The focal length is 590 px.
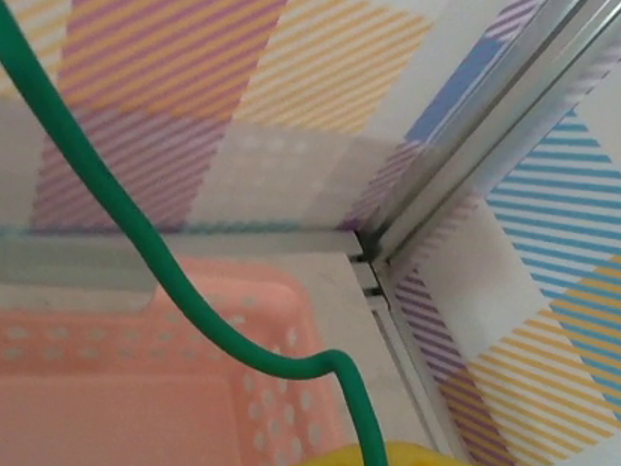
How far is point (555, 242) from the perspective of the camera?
36.3 cm

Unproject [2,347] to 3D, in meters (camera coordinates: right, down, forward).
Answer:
(-0.125, 0.047, 0.251)

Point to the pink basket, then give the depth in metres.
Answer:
[75, 341], 0.260 metres

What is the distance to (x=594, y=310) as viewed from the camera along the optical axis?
0.341 metres

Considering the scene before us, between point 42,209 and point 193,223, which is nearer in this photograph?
point 42,209

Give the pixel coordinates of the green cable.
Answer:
[106, 191]

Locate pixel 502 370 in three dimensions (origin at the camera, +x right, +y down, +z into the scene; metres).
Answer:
(0.134, 0.096, 0.397)

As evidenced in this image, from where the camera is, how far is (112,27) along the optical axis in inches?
10.18

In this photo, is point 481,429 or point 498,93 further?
point 481,429

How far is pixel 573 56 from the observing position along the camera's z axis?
0.331 m

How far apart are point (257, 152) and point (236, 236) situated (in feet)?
0.255

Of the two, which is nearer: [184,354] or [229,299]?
[229,299]

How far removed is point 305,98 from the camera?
33.3 cm

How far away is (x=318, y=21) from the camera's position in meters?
0.294

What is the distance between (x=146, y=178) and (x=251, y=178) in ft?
0.211

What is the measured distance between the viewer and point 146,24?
0.263 metres

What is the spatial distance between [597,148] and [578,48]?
59 mm

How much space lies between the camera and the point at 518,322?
1.271ft

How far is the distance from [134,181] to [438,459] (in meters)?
0.288
